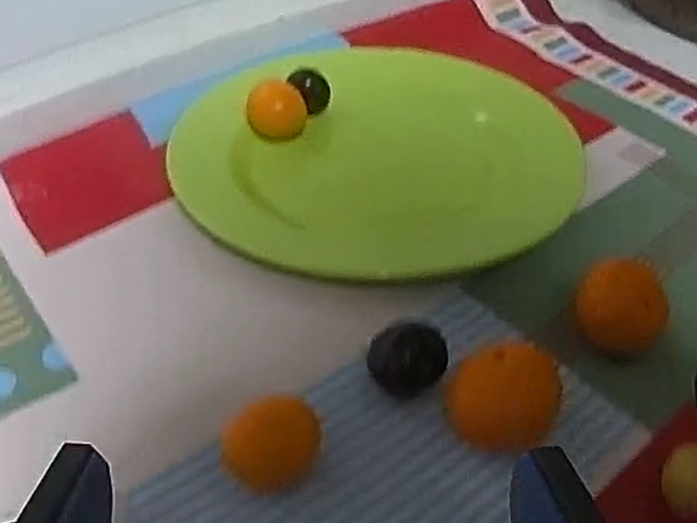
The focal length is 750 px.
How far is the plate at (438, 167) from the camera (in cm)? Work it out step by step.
True size ≈ 21.6 cm
Opposite edges: (167, 165), (584, 165)
Apparent size = 584 - 167 = 417 px
Depth = focal length * true size / apparent size = 750 * 21.6 / 417 = 38.8 cm
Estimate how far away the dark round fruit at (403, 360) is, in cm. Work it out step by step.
True size ≈ 3.0 cm
Opposite edges: (379, 385), (435, 329)
Apparent size = sqrt((435 - 379)^2 + (385 - 329)^2) = 79 px
Depth = focal length * true size / apparent size = 750 * 3.0 / 79 = 28.5 cm
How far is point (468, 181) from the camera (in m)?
0.386
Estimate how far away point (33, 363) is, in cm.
30.3
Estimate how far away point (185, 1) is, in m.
0.438
